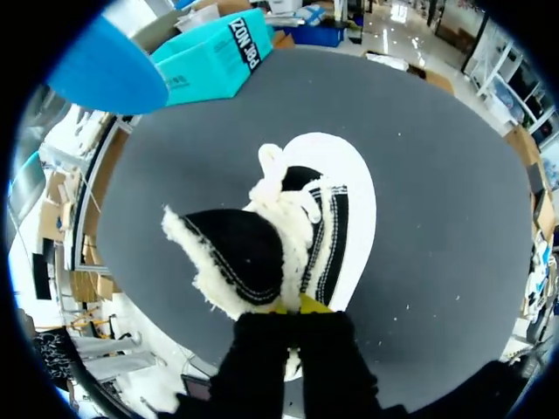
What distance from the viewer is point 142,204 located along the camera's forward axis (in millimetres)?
284

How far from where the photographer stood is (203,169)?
0.875 feet

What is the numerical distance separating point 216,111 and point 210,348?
42.4cm

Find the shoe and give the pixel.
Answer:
(298, 218)

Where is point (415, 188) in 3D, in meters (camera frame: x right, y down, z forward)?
(0.173, -0.049, 0.210)

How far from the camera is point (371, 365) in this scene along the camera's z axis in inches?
7.00

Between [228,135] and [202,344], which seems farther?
[228,135]

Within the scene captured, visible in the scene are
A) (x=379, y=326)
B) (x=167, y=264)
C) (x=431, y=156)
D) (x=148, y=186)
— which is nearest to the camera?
(x=379, y=326)

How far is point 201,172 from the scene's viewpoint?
266 millimetres

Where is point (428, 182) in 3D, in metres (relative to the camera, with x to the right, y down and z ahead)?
(0.199, -0.059, 0.208)

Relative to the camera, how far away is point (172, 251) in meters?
0.252

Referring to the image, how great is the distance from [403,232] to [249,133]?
270 millimetres

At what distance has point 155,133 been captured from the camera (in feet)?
1.053

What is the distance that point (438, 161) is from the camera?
209 mm

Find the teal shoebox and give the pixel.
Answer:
(213,58)

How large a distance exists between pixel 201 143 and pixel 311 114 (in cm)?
19.7

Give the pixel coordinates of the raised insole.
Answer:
[106, 70]

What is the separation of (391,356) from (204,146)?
0.445 m

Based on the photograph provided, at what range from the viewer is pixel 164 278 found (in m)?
0.248

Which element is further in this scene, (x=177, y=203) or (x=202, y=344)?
(x=177, y=203)
